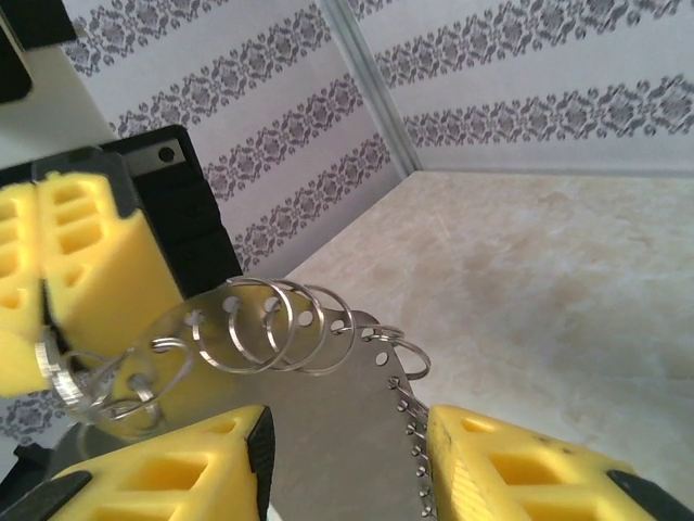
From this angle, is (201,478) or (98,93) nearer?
(201,478)

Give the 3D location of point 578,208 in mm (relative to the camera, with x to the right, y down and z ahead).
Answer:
(292, -71, 535)

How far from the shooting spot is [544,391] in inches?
14.24

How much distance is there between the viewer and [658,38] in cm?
45.2

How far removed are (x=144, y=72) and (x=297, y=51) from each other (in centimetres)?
27.1

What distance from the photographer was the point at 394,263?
0.650 metres

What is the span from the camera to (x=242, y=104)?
2.479ft

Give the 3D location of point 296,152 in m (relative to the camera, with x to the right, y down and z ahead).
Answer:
(-0.098, -0.217, 0.823)

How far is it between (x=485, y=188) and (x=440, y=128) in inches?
7.16

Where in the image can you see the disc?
(326,435)

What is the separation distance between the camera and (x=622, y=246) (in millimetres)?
446

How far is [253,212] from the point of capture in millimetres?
803

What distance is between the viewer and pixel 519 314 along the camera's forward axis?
1.456 feet

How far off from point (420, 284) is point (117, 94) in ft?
1.799

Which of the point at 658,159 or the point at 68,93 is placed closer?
the point at 68,93

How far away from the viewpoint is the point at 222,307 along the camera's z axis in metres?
0.131

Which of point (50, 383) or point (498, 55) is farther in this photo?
point (498, 55)

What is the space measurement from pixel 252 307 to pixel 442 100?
28.45 inches
